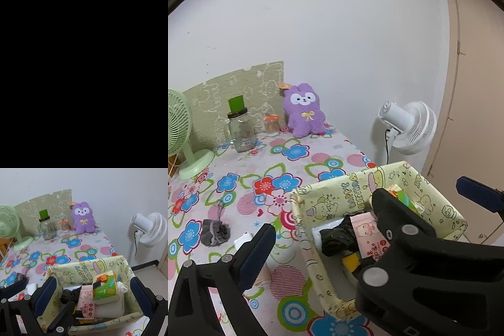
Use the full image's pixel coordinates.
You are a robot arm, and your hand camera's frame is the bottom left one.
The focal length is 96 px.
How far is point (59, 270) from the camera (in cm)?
22.6
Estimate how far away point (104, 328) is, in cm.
10.7
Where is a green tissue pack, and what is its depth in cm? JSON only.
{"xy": [106, 289], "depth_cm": 18.3}
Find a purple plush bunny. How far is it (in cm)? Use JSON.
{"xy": [84, 218], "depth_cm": 54.3}
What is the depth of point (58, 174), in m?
0.445
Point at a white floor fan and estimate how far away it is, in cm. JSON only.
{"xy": [149, 228], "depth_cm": 58.1}
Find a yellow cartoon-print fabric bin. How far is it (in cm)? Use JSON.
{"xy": [87, 269], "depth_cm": 23.6}
